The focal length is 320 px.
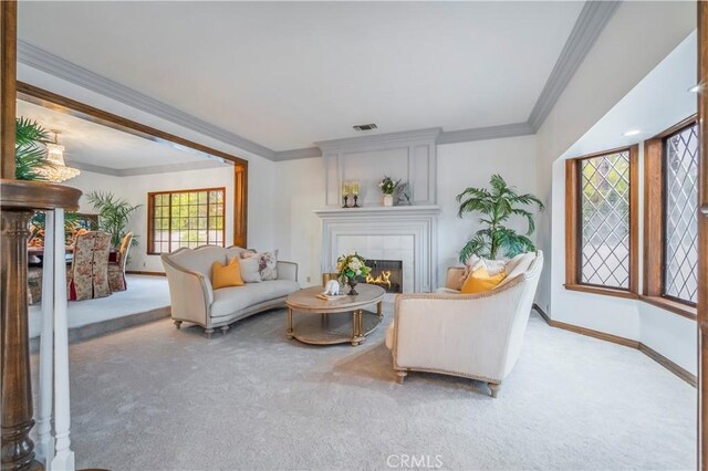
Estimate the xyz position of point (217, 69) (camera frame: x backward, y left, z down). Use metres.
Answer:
(-2.99, 1.29, -1.58)

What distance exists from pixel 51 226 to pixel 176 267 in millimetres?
2652

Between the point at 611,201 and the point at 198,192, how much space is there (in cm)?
735

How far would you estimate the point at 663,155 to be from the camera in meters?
2.80

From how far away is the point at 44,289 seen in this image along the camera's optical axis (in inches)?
36.4

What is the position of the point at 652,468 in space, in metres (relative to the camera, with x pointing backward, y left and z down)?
(-1.47, -1.39, 1.08)

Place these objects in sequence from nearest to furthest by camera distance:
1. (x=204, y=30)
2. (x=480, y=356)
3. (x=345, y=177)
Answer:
(x=480, y=356)
(x=204, y=30)
(x=345, y=177)

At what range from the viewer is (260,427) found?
5.74 feet

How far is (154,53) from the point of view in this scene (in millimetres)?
2730

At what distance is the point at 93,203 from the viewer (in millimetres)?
7066

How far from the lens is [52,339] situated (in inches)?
38.8

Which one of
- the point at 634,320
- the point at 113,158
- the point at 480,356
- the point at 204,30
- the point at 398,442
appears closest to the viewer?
the point at 398,442

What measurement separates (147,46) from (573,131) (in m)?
3.82

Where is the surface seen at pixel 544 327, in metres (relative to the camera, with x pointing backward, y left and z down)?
(-3.52, -2.13, 1.03)

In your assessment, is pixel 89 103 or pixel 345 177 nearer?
pixel 89 103

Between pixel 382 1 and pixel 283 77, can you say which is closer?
pixel 382 1

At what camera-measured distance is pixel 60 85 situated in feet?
9.70

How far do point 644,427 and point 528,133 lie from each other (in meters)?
3.75

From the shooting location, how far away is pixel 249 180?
5.47 m

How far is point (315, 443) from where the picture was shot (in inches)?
63.7

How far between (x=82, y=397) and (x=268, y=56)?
2910 mm

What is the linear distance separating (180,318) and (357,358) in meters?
2.09
